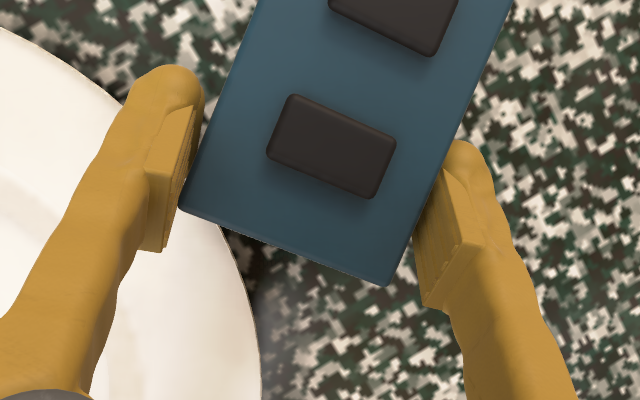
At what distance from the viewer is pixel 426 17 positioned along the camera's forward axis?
114 millimetres

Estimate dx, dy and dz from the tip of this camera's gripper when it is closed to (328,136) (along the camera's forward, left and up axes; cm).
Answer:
(-2.1, -0.4, 0.2)

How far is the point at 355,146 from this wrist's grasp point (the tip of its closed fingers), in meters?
0.023

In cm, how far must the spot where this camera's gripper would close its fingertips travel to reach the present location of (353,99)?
2.3

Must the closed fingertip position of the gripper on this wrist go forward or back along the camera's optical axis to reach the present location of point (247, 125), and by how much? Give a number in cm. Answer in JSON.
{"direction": "back", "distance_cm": 2.1}

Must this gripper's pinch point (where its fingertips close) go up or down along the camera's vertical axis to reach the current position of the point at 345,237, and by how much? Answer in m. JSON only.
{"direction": "down", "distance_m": 0.021}

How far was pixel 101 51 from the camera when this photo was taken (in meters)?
0.169

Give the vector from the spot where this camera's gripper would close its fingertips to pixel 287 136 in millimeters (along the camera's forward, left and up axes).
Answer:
(-23, 5, 2)

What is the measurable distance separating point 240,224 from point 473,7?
75 millimetres

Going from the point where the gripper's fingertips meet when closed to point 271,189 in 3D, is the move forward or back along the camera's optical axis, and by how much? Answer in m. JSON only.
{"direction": "back", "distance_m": 0.018}

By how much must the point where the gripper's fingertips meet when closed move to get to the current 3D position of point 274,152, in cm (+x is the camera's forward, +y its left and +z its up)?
(-2.3, 0.8, -0.1)

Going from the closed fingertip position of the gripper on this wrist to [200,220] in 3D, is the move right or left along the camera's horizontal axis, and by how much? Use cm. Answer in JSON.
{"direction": "left", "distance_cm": 3.7}

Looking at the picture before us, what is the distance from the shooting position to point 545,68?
0.191m

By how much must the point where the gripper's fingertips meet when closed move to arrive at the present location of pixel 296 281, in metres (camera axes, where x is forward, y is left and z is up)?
(0.054, 0.007, -0.043)

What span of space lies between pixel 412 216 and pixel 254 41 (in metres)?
0.056

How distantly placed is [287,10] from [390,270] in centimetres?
6.6

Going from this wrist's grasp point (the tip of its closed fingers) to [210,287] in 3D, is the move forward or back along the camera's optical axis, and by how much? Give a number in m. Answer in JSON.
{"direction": "forward", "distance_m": 0.032}

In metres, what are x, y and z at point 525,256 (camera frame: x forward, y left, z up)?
(0.201, -0.082, -0.023)

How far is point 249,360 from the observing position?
172mm

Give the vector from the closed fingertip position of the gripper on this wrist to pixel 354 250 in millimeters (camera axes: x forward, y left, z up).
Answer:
(-13, -11, -24)
